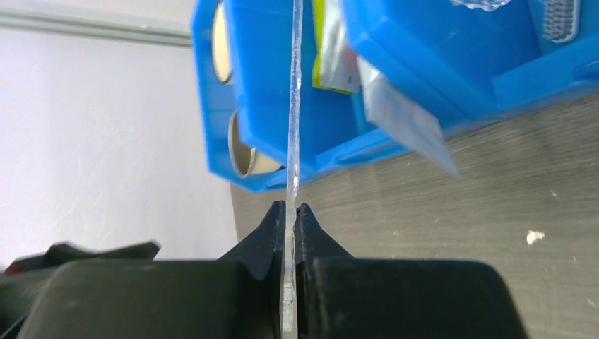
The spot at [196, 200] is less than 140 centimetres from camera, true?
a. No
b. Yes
b.
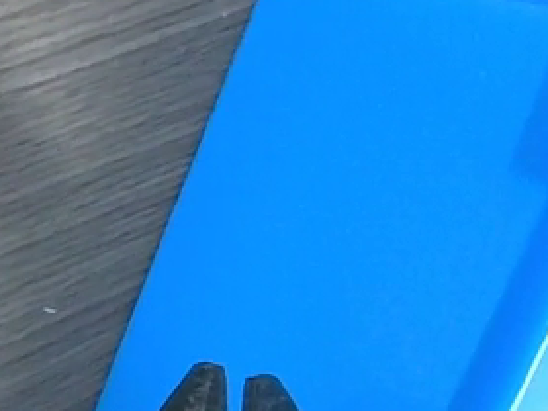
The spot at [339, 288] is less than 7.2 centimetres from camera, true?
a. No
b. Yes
a.
